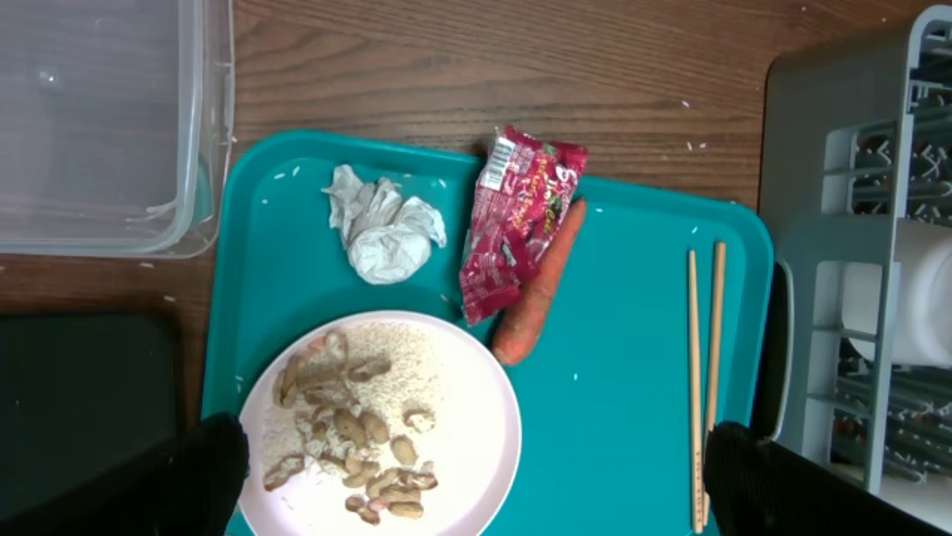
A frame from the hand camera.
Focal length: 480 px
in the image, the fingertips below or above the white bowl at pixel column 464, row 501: above
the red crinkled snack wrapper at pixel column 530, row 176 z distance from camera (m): 0.317
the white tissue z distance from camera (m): 0.298
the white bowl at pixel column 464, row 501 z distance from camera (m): 0.346
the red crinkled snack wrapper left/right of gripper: right
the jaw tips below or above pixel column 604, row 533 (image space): above
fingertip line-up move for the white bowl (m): left 0.008; down 0.229
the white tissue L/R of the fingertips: left
